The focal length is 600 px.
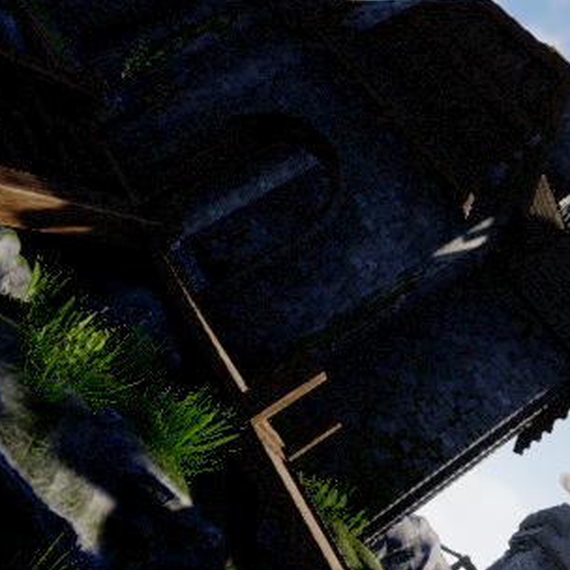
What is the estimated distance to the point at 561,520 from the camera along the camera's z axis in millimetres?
39096

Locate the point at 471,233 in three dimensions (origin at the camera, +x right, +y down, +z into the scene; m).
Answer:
(3.50, -0.98, 10.76)

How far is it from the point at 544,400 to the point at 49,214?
1051 cm

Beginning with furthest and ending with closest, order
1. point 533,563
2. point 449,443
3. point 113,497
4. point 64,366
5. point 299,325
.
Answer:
point 533,563 > point 449,443 > point 299,325 > point 113,497 > point 64,366

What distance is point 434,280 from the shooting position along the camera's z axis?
12.4 meters

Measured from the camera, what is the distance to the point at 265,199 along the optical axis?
71.1 ft

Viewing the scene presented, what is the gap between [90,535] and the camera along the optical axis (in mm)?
5535

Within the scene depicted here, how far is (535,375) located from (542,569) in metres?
33.3

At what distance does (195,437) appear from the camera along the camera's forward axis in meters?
6.31

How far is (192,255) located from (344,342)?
401 inches

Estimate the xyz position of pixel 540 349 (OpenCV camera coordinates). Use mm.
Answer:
(5599, 1382, 12595)

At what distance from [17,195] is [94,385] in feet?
8.06

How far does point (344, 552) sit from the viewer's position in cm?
1032

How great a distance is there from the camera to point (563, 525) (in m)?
38.8

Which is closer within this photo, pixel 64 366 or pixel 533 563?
pixel 64 366

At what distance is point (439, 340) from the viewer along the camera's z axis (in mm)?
13045

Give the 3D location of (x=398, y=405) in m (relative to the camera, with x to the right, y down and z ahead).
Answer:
(2.44, 2.49, 12.64)

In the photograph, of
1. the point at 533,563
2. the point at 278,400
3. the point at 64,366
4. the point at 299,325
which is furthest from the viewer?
the point at 533,563

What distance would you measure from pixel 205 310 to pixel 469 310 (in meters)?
6.03

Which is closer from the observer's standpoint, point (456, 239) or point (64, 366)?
point (64, 366)

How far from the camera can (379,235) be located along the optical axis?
10897mm

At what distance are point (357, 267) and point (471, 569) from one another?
130 ft
